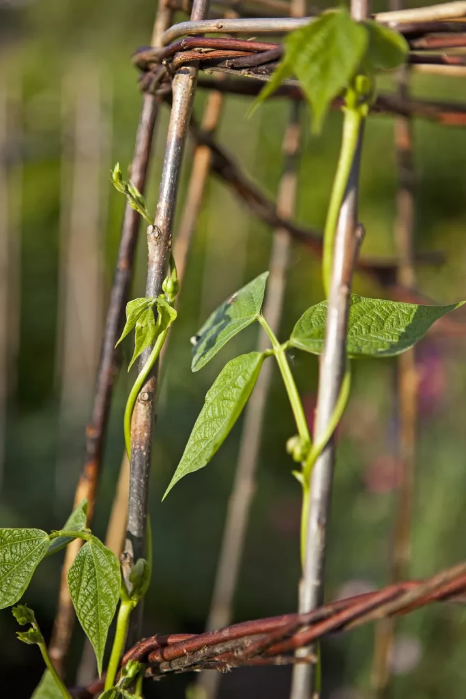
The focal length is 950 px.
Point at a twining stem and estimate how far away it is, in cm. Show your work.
Location: (340, 187)
Opposite edges: (326, 297), (355, 108)
Span in pixels = √((355 - 326)² + (297 - 108)²) = 191 px
True span ≈ 9.1 cm
Distance = focal length · true span / span in pixels = 950 · 9.1 / 191 = 45.3 cm
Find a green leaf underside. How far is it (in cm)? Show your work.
Location: (220, 413)
Opposite edges: (165, 497), (254, 351)
Span in pixels = √((254 - 165)² + (497 - 351)²) = 171 px
True span ≈ 8.8 cm
Distance = focal length · true span / span in pixels = 950 · 8.8 / 171 = 48.9 cm
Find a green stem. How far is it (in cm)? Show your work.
Location: (315, 457)
Opposite edges: (302, 566), (348, 361)
Span in pixels = √((348 - 302)² + (566 - 361)²) = 210 px
True span ≈ 10.2 cm
Distance = focal length · true span / span in pixels = 950 · 10.2 / 210 = 46.1 cm
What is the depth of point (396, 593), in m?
0.43
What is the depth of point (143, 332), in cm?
52.6
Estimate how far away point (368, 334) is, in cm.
50.6
